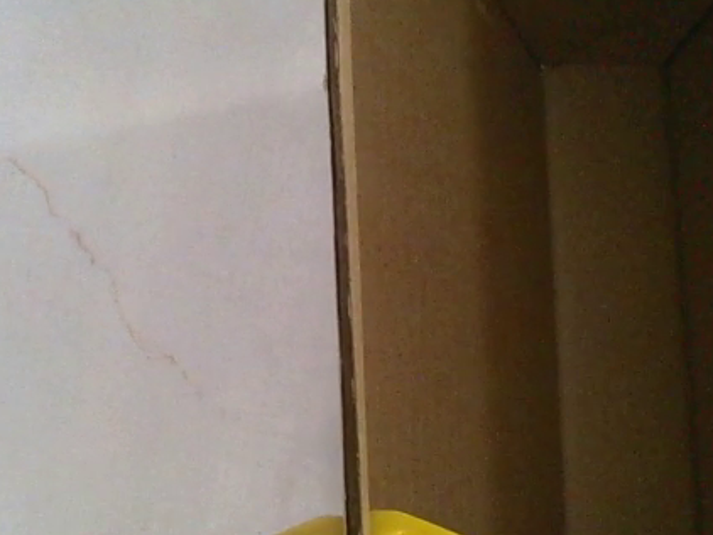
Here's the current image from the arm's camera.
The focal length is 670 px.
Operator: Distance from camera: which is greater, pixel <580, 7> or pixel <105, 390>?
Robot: That's pixel <105, 390>.
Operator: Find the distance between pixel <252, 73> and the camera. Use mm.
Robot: That's 281 millimeters.
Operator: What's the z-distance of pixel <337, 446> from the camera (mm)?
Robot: 256 millimeters, roughly.
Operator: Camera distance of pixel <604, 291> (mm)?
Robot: 241 millimeters from the camera.
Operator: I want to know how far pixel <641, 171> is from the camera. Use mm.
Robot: I'd say 244 millimeters.
